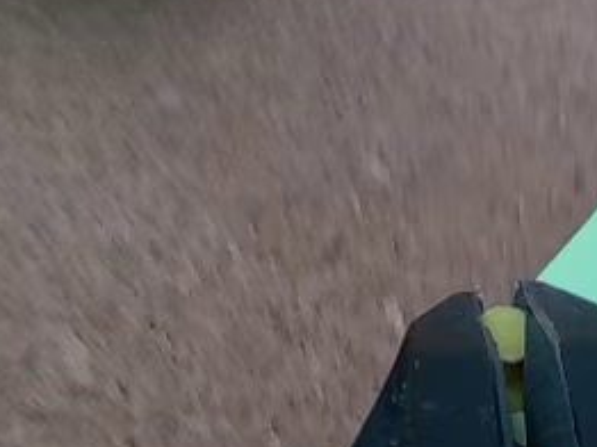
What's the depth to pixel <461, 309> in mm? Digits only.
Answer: 93
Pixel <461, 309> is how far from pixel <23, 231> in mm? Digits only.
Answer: 70
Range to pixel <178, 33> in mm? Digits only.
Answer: 158
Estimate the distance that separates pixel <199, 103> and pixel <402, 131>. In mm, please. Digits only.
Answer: 33
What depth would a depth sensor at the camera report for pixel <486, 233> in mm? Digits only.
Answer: 127
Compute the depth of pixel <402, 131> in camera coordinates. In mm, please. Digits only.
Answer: 141
